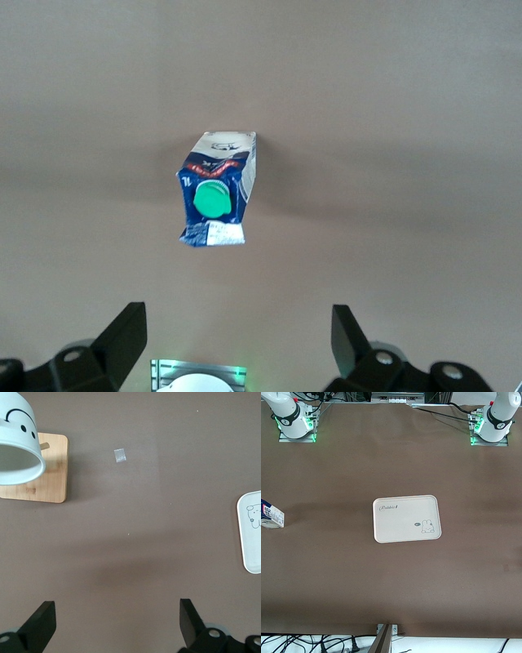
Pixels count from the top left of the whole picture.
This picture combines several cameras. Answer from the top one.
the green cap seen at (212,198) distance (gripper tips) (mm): 135
